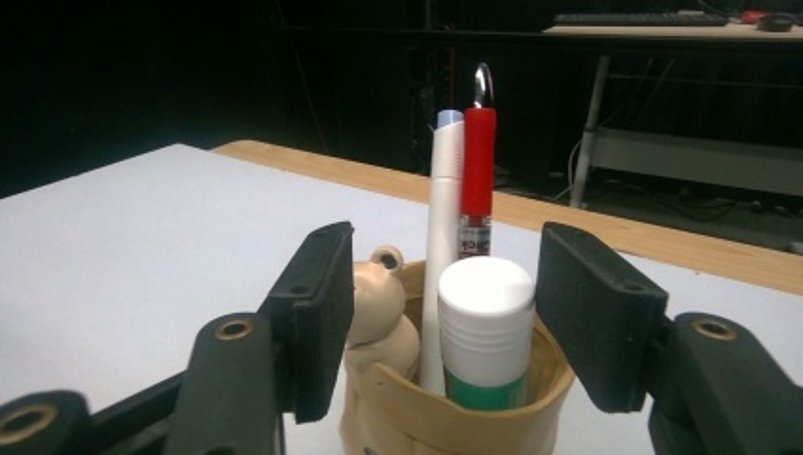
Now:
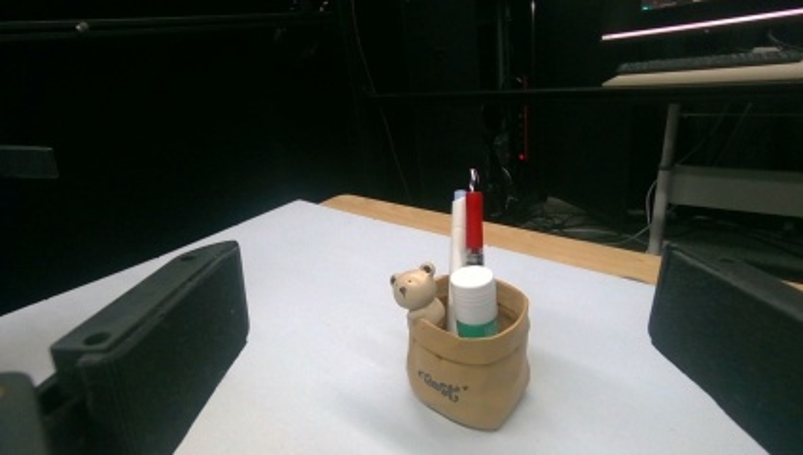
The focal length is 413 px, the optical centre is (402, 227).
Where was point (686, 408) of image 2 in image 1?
out of view
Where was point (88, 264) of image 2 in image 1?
out of view
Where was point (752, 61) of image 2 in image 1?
[682, 21]
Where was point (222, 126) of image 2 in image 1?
[79, 45]
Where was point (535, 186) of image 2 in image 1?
hidden
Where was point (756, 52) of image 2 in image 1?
[683, 13]
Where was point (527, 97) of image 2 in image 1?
[463, 40]
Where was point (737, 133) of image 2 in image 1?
[652, 99]
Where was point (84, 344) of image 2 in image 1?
on the gripper
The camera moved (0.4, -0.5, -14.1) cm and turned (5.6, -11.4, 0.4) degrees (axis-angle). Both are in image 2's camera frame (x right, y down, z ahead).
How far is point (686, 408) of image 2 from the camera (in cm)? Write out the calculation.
In image 1: out of view, so can't triangulate
Estimated depth ≈ 26.5 cm
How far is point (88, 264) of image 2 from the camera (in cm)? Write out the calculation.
In image 1: out of view, so can't triangulate
Estimated depth ≈ 104.0 cm
